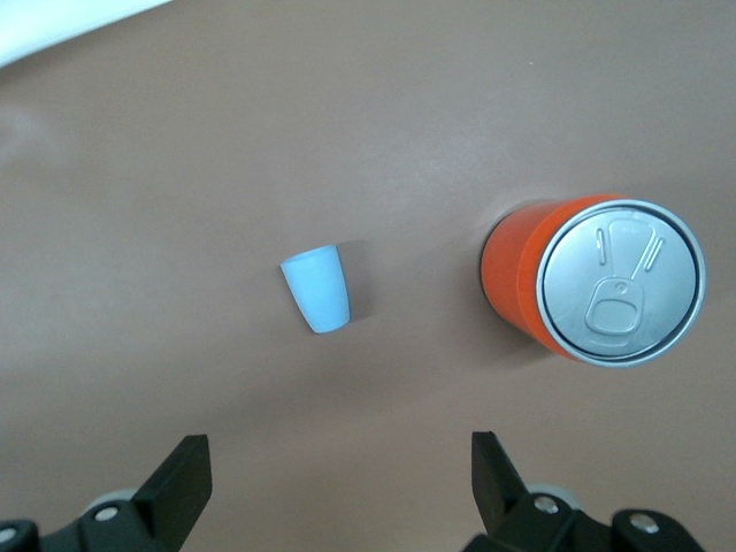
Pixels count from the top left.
From this vantage point, how far off is pixel (168, 260)? 25.3 inches.
I need to know which of pixel (510, 313) and pixel (566, 230) is farther from the camera. Pixel (510, 313) is farther.
What depth would a depth sensor at the camera report for pixel (378, 129)? 24.0 inches or so.
For this image, determine the depth of pixel (317, 32). Roughly 23.5 inches.
So how far away from us is pixel (292, 175) in this picture? About 24.5 inches.
